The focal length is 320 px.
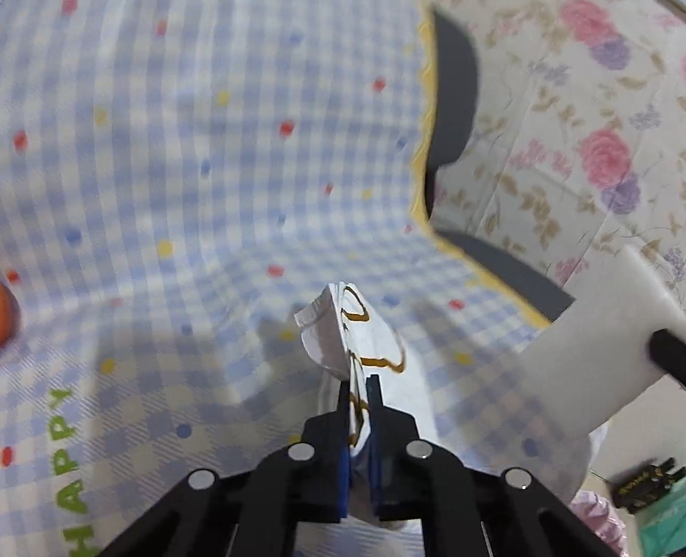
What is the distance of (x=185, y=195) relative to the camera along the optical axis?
255mm

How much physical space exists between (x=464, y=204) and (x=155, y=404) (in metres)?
0.601

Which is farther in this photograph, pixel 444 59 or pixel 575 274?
pixel 575 274

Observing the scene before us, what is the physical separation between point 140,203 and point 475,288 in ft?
1.127

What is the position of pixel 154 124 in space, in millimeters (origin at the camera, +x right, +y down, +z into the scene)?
(-152, -129, 202)

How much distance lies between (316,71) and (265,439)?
12.60 inches

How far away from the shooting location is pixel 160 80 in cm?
18.8

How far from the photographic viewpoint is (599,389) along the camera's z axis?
120mm

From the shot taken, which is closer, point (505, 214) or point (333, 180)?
point (333, 180)

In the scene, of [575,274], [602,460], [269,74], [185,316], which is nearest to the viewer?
[185,316]

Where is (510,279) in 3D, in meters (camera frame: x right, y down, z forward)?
(0.212, -0.004, 0.363)

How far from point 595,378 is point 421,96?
37.5 centimetres

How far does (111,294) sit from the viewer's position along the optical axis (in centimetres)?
23.4

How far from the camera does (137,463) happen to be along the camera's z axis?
0.114 meters

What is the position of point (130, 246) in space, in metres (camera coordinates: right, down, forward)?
(-0.190, -0.034, 0.238)

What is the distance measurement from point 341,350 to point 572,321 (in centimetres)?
12.5

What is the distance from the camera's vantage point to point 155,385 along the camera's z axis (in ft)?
0.503

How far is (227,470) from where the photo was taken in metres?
0.122

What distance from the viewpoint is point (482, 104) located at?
1.589ft

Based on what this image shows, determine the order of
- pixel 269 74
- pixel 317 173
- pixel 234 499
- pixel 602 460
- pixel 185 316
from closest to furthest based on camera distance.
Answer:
pixel 234 499 → pixel 185 316 → pixel 269 74 → pixel 317 173 → pixel 602 460

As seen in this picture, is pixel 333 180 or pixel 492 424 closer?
pixel 492 424

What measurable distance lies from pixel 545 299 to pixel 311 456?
0.374m

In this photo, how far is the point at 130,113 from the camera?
0.593 ft
